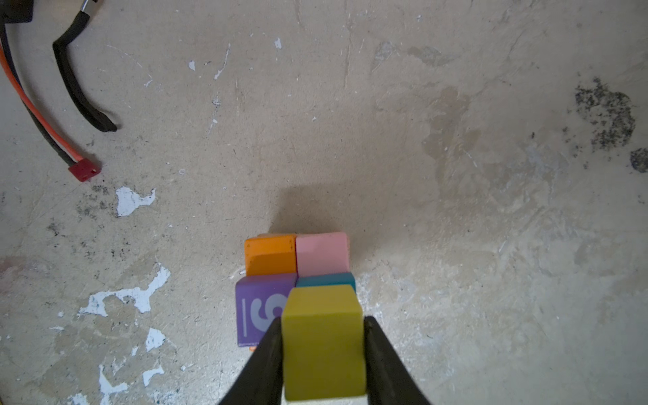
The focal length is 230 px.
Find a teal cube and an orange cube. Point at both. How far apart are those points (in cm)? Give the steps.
Teal cube: at (325, 279), depth: about 12.0 cm
Orange cube: at (269, 259), depth: about 12.9 cm
Offset across the image: about 3.3 cm
Depth offset = 12.9 - 12.0 = 0.9 cm
Distance = sqrt(offset across the image^2 + depth offset^2) = sqrt(3.3^2 + 0.9^2) = 3.4 cm
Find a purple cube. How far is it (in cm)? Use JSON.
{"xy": [258, 308], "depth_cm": 11.2}
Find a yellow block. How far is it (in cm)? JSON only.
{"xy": [322, 350], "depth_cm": 8.1}
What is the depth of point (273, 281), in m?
0.114
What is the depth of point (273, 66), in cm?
18.6
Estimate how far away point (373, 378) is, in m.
0.076
